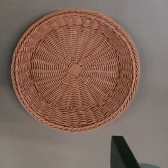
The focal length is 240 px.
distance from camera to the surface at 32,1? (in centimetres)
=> 54.9 cm
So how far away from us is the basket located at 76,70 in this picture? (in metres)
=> 0.592 m
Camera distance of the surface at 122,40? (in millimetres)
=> 534 mm
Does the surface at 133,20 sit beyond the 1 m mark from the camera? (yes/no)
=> no
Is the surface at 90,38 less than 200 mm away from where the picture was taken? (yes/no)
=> no
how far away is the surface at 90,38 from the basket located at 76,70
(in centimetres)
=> 8.5 cm
